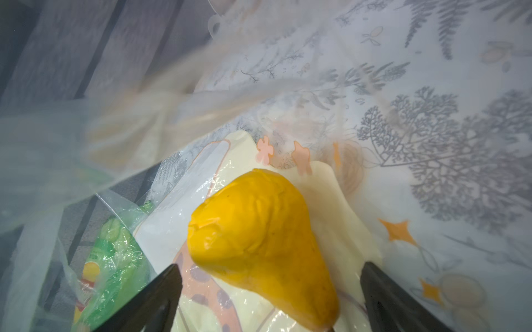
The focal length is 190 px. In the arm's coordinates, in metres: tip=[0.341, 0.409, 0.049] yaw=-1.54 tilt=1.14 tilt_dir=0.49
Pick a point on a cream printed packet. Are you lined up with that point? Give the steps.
Cream printed packet: at (331, 196)
Where the gripper would land if lowered vertically: (269, 273)
Offset right in the image ≈ 0.022 m
Offset up in the image ≈ 0.042 m
Image right, in the arm's axes = (cos(yaw), sin(yaw)) = (cos(-1.54), sin(-1.54)) = (0.031, -1.000)
Image up, in the arm's axes = (-sin(yaw), cos(yaw)) = (1.000, 0.031)
Move = offset right · image right + offset up · image up = 0.022 · (0.031, -1.000) + 0.042 · (1.000, 0.031) = (0.043, -0.021) m
Target = tip + move = (0.341, 0.409) + (0.043, -0.021) = (0.384, 0.388) m
Length of the move = √(0.043² + (-0.021)²) = 0.048 m
Lined up (within 0.02 m)? 0.048 ≥ 0.02, so no
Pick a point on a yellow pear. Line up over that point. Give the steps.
Yellow pear: at (258, 236)
Where the gripper would land if lowered vertically: (269, 273)
Offset right in the image ≈ 0.011 m, after correcting for the viewing angle (in raw pixels, the point is left of the landing spot)
Offset up in the image ≈ 0.013 m
Image right, in the arm's axes = (cos(yaw), sin(yaw)) = (cos(-1.54), sin(-1.54)) = (0.031, -1.000)
Image up, in the arm's axes = (-sin(yaw), cos(yaw)) = (1.000, 0.031)
Move = offset right · image right + offset up · image up = 0.011 · (0.031, -1.000) + 0.013 · (1.000, 0.031) = (0.013, -0.011) m
Target = tip + move = (0.341, 0.409) + (0.013, -0.011) = (0.354, 0.398) m
Length of the move = √(0.013² + (-0.011)²) = 0.017 m
Lined up to begin with (within 0.02 m)? 0.017 < 0.02, so yes
